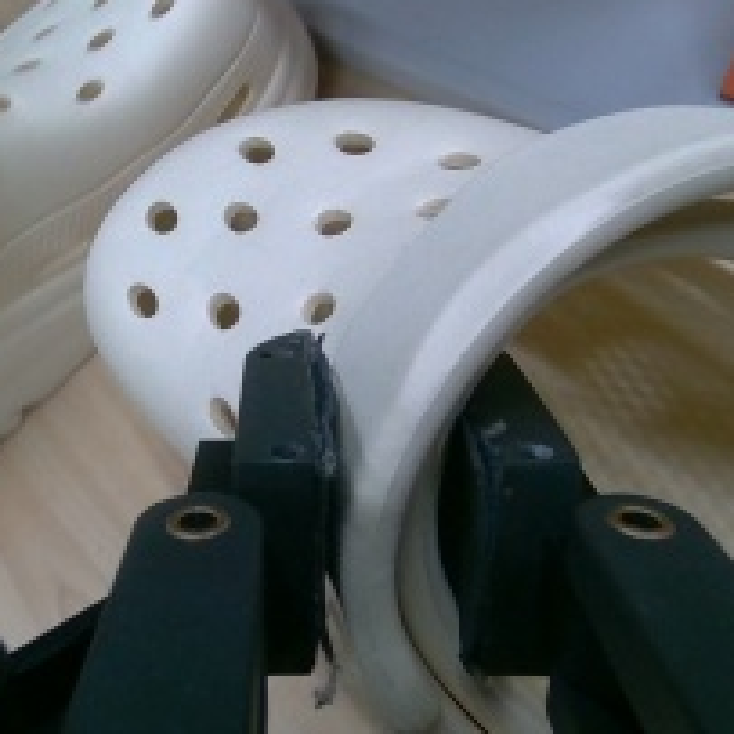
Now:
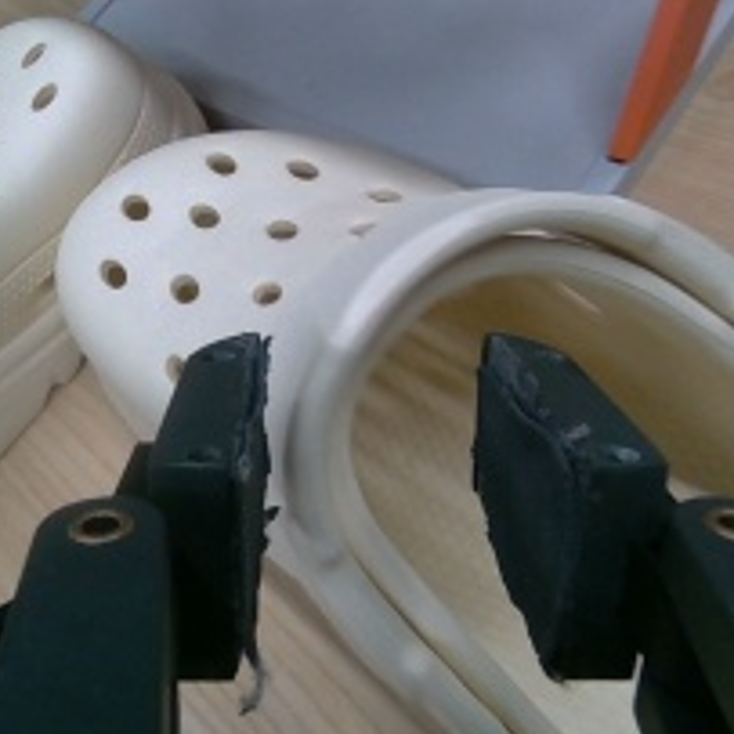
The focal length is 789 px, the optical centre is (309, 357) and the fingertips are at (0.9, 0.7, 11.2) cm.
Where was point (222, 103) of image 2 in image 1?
[330, 28]
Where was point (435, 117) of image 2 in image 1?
[543, 51]
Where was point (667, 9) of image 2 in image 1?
out of view
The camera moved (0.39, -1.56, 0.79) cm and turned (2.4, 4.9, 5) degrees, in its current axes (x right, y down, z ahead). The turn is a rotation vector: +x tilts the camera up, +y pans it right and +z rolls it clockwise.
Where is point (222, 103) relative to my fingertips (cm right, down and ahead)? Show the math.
In image 1: (330, 28)
Lens distortion: small
Corrected for the turn = (330, 28) rotated by (-2.4, -4.9, -5) degrees = (236, 68)
Shift in y = 68 - 103 = -35 px
Pixels from centre = 68 - 357 = -289 px
Depth = (focal length × move down - pixels from centre × move ahead) / shift = (789 × (-1.56) - (-289) × 0.79) / (-35) = (-1230.84 - (-228.31)) / (-35) = -1002.53 / (-35) = 28.6 cm
Right of the camera = (x - centre x) × depth / focal length = (222 - 309) × 28.6 / 789 = -3.2 cm
Down from the camera = (y - centre y) × depth / focal length = (103 - 357) × 28.6 / 789 = -9.2 cm
From the fingertips = (right, down, depth) - fingertips = (-3.2, -9.2, 28.6) - (0.9, 0.7, 11.2) = (-4.1, -9.9, 17.4) cm
Would closing now pinch that exact spot? no
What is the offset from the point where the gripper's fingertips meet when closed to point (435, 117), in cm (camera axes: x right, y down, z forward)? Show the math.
In image 1: (543, 51)
Lens distortion: small
Corrected for the turn = (543, 51) rotated by (-2.4, -4.9, -5) degrees = (443, 78)
Shift in y = 78 - 117 = -39 px
Pixels from centre = 78 - 357 = -279 px
Depth = (focal length × move down - pixels from centre × move ahead) / shift = (789 × (-1.56) - (-279) × 0.79) / (-39) = (-1230.84 - (-220.41)) / (-39) = -1010.43 / (-39) = 25.9 cm
Right of the camera = (x - centre x) × depth / focal length = (435 - 309) × 25.9 / 789 = 4.1 cm
Down from the camera = (y - centre y) × depth / focal length = (117 - 357) × 25.9 / 789 = -7.9 cm
From the fingertips = (right, down, depth) - fingertips = (4.1, -7.9, 25.9) - (0.9, 0.7, 11.2) = (3.2, -8.6, 14.7) cm
Would closing now pinch that exact spot? no
